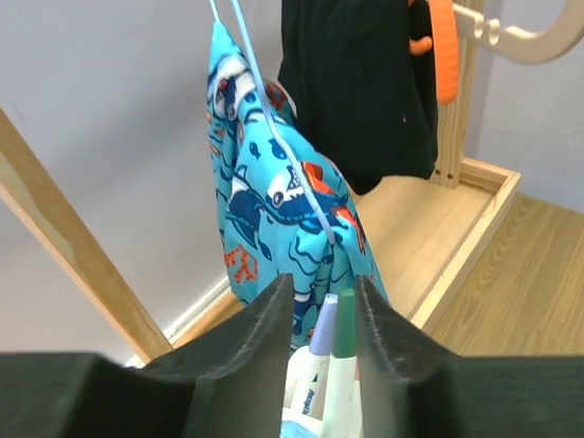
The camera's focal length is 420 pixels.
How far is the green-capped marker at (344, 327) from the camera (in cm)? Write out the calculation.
Actual size ≈ 3.3 cm
Edge pixels: (344, 290), (344, 358)
Apparent size = 358 - 290 = 68 px
Distance = focal length · actual size / apparent size = 420 · 3.3 / 68 = 20.4 cm
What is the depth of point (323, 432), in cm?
19.1
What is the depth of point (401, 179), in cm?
74.7
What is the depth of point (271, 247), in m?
0.260
